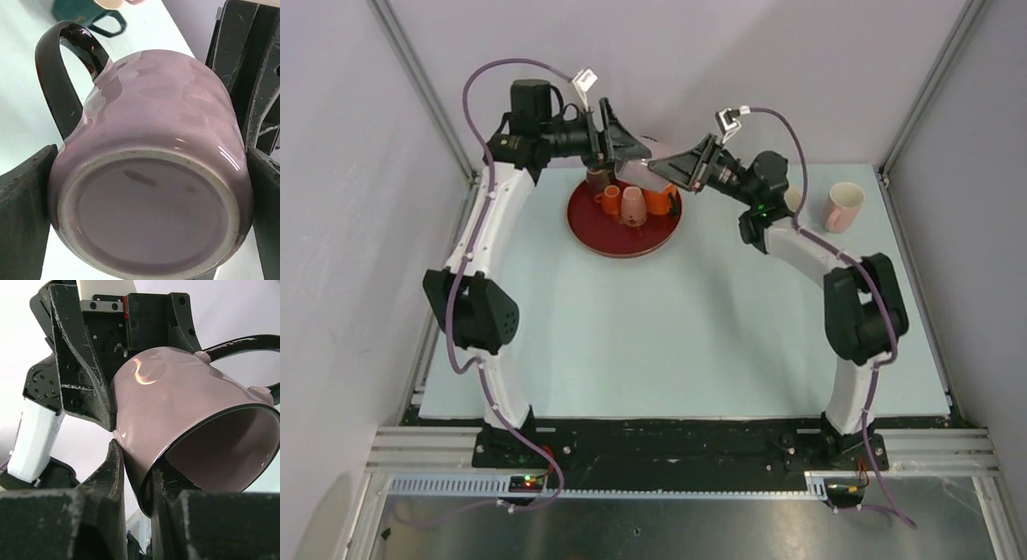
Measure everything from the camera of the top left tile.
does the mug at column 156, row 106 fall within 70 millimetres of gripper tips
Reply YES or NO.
YES.
